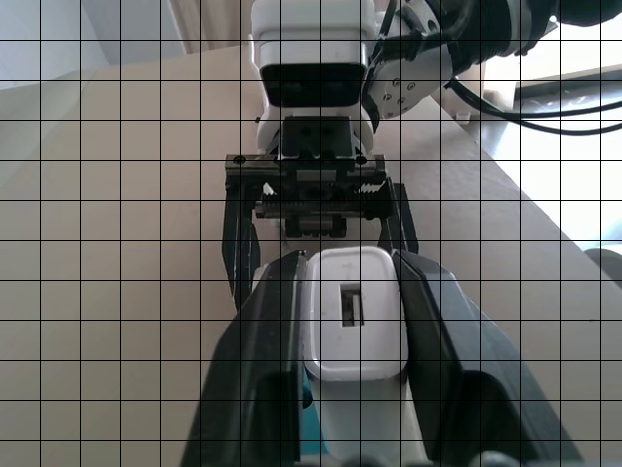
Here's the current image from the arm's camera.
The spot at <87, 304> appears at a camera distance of 218 millimeters.
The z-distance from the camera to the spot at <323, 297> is 88 millimeters.
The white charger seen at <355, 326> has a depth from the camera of 82 millimeters.
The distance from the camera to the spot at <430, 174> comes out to 273 millimeters.
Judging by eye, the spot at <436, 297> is 74 millimeters from the camera.
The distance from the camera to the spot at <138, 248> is 249 millimeters.
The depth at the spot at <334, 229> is 219 millimeters.
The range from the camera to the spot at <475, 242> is 217 millimeters.
